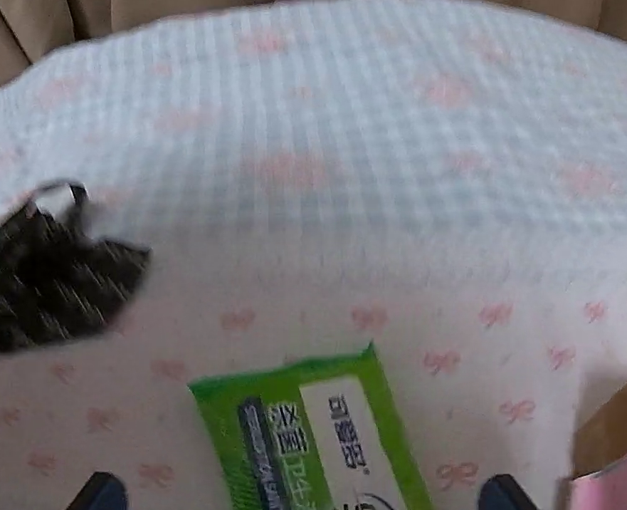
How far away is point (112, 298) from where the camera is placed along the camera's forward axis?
8.29 inches

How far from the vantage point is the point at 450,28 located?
36.4cm

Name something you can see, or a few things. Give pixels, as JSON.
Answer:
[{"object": "tie", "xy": [57, 290]}]

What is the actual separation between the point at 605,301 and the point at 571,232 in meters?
0.05

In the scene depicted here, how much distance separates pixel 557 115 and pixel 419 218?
19.1 centimetres

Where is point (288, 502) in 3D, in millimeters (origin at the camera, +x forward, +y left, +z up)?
(126, 8, -80)

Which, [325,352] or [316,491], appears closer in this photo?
[316,491]

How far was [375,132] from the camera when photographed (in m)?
0.28

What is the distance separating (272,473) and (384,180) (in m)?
0.18

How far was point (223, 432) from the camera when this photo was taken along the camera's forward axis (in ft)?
0.48

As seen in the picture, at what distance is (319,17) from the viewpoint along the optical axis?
0.38 m

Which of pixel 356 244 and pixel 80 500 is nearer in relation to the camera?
pixel 80 500

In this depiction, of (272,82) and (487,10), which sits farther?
(487,10)

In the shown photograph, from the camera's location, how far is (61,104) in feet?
1.18

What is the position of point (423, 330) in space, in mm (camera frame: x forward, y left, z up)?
(190, -49, -32)

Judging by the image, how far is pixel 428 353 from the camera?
0.18 metres

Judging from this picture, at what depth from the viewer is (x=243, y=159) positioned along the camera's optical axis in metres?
0.28

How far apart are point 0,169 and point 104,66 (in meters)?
0.14
